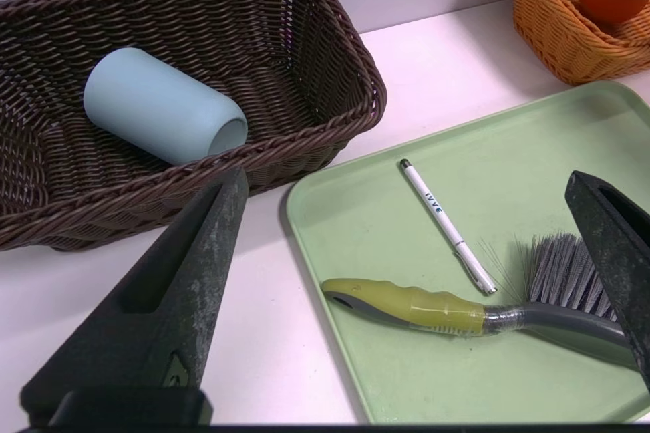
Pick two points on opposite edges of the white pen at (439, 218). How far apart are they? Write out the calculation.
Real span ≈ 13.7 cm
Opposite edges: (400, 162), (492, 293)
Span in the image = √((492 - 400)² + (293 - 162)²) = 160 px
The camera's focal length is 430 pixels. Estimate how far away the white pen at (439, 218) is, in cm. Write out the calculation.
Distance from the camera = focal length × real span / span in the image = 430 × 13.7 / 160 = 36.8 cm
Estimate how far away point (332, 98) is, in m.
0.369
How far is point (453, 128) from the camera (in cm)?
40.7
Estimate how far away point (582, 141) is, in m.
0.424
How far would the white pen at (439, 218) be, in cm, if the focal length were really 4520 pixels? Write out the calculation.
Distance from the camera = focal length × real span / span in the image = 4520 × 13.7 / 160 = 387.0 cm
